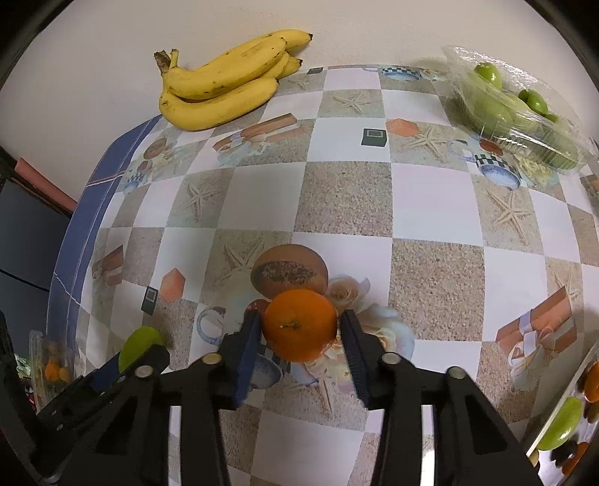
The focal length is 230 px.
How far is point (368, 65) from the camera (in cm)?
21.2
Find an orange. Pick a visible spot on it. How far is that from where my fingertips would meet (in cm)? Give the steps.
Where the fingertips would meet: pixel (300, 320), depth ≈ 12.9 cm
Orange: pixel (300, 329), depth ≈ 10.4 cm
Forward = object depth − fingertip depth = 10.4 − 12.9 = -2.5 cm
Right of the fingertips ≈ 0.0 cm
Down from the fingertips ≈ -0.3 cm
Straight-line distance = √(forward² + right² + down²) = √((-2.5)² + 0.0² + (-0.3)²) = 2.5 cm
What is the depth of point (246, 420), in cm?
12.2
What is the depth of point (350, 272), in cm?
13.7
